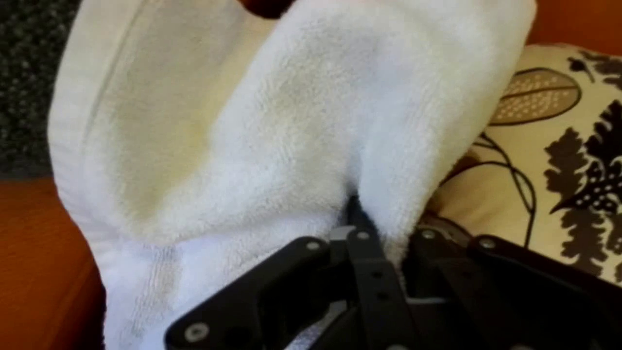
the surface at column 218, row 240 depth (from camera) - 0.14 m.
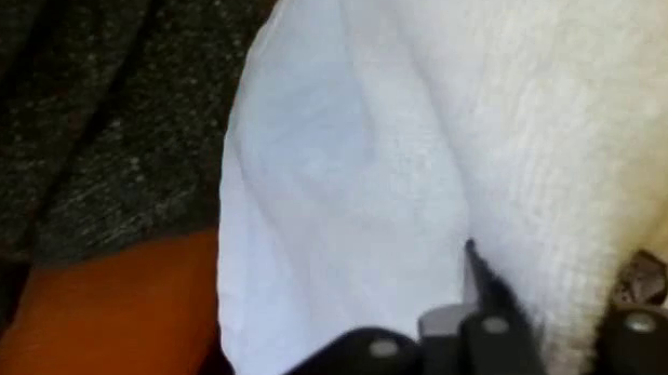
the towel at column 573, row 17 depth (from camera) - 0.14 m.
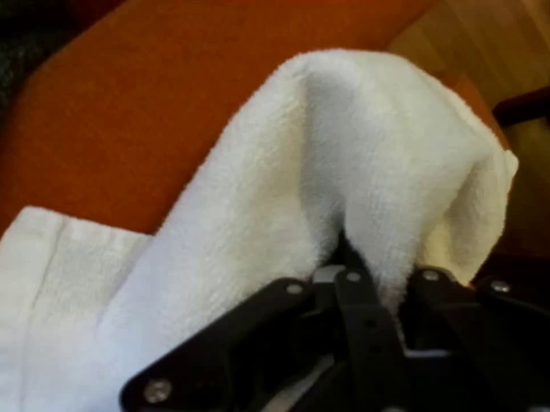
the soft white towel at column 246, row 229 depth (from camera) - 0.14 m.
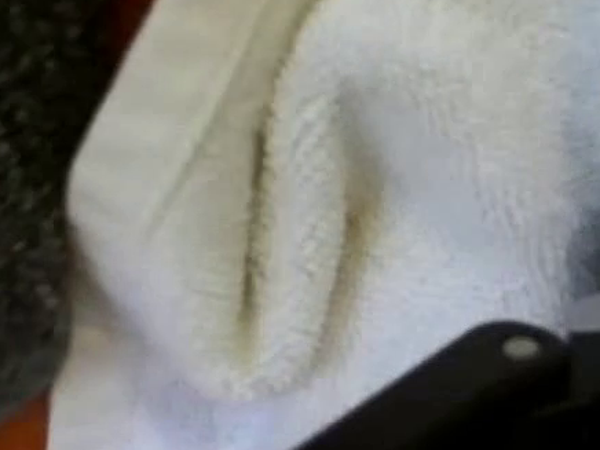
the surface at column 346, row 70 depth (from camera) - 0.15 m.
